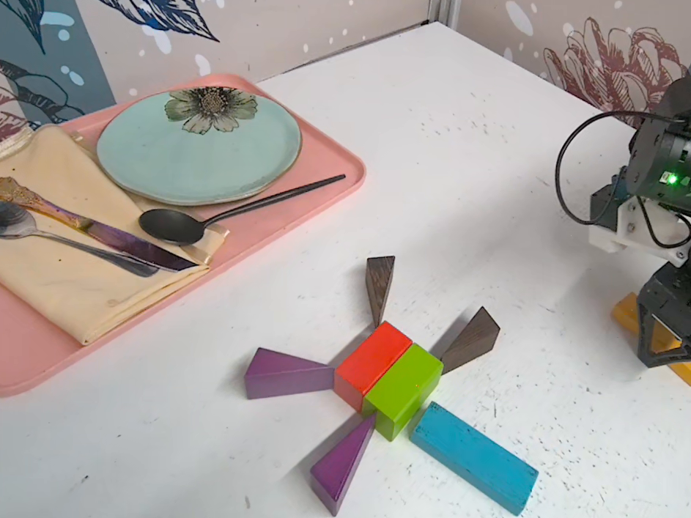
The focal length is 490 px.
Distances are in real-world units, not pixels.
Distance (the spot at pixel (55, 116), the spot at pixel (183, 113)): 5.0 inches
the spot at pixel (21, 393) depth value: 15.3 inches
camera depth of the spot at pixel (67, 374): 15.7 inches
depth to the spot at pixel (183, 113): 23.8 inches
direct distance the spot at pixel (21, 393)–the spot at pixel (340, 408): 8.8 inches
